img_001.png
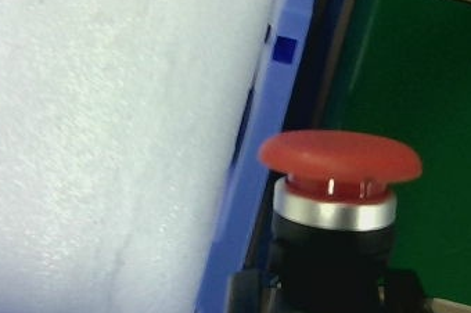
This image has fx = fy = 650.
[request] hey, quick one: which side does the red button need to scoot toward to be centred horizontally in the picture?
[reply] left
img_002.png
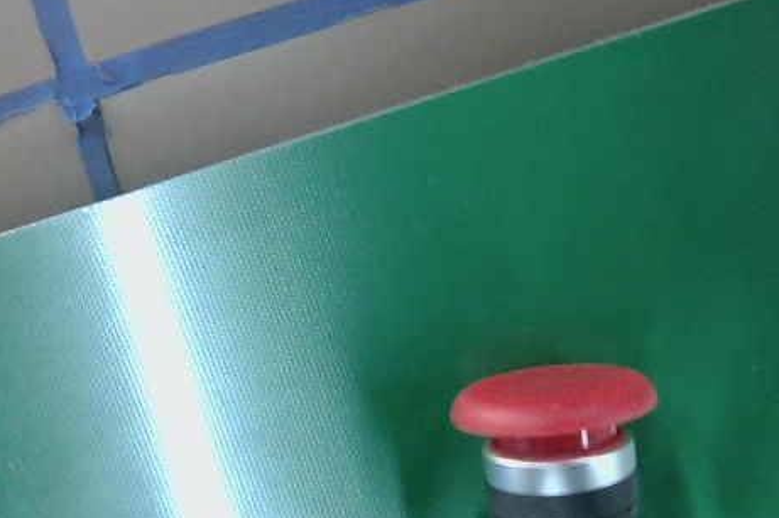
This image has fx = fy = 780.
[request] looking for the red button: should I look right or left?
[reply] right
